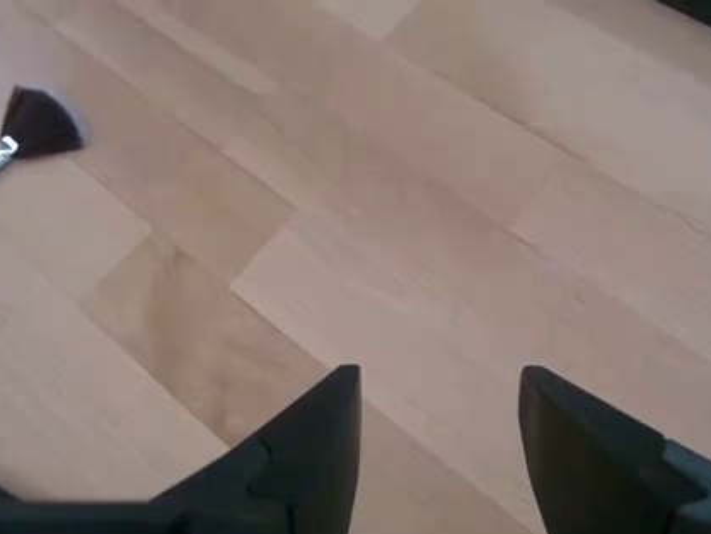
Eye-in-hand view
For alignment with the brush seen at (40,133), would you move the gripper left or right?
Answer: Left
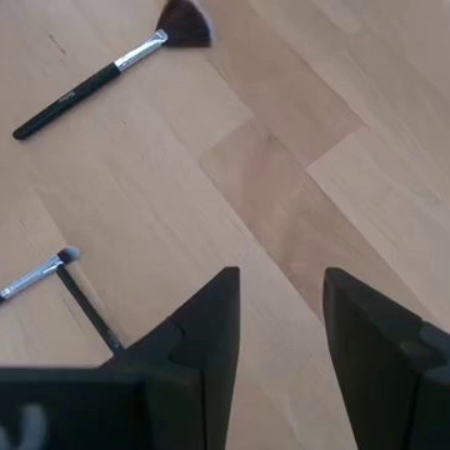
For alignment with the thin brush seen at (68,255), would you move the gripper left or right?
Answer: Left
